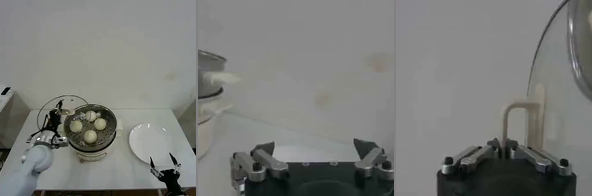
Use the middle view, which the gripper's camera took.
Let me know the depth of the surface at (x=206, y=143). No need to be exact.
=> 0.43m
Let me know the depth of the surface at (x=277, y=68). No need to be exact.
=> 0.70m
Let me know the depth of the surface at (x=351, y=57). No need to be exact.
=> 0.66m
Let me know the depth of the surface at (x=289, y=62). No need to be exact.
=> 0.69m
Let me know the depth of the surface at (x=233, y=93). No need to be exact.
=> 0.73m
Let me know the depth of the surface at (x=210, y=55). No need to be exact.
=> 0.50m
